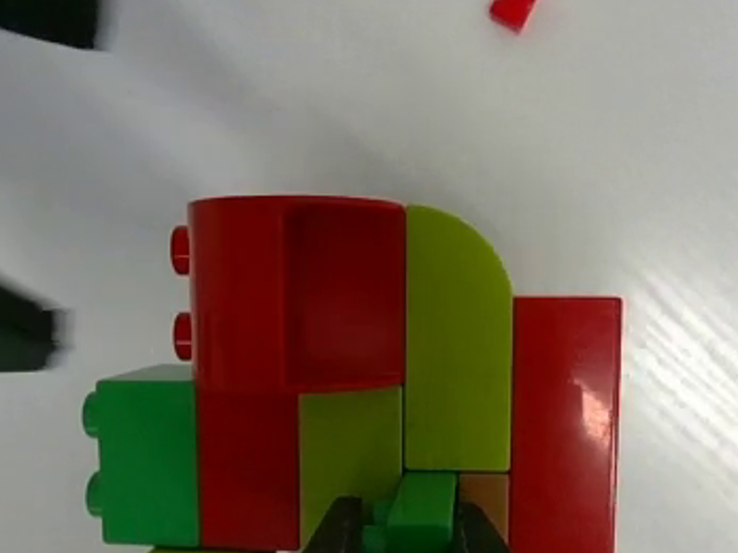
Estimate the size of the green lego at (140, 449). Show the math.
Real span ≈ 3.2 cm
Endpoints: (137, 371), (144, 543)
Apparent span = √((144 − 137)² + (543 − 371)²) = 172 px
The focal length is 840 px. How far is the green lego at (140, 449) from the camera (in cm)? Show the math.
Distance from the camera = focal length × real span ÷ apparent span = 840 × 3.2 ÷ 172 = 15.6 cm
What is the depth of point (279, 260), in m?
0.13
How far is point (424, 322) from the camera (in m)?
0.15
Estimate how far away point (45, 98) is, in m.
0.30
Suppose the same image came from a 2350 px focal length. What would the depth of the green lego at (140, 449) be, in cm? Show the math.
Distance from the camera = focal length × real span ÷ apparent span = 2350 × 3.2 ÷ 172 = 43.7 cm
